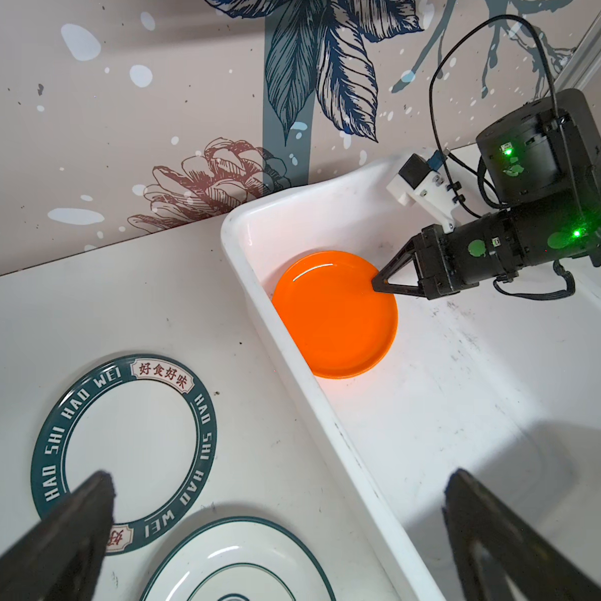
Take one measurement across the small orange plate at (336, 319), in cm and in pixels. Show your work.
Actual span ≈ 15.1 cm
Edges: (306, 255), (372, 368)
Apparent span = √((372 − 306)² + (368 − 255)²) = 131 px
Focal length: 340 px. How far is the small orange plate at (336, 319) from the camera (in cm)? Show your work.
Distance from the camera = focal length × actual span ÷ apparent span = 340 × 15.1 ÷ 131 = 39.2 cm
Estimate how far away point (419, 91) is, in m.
0.576
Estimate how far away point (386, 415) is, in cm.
40.1
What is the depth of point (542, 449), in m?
0.395
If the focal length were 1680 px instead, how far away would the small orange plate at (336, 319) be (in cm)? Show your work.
Distance from the camera = focal length × actual span ÷ apparent span = 1680 × 15.1 ÷ 131 = 193.6 cm
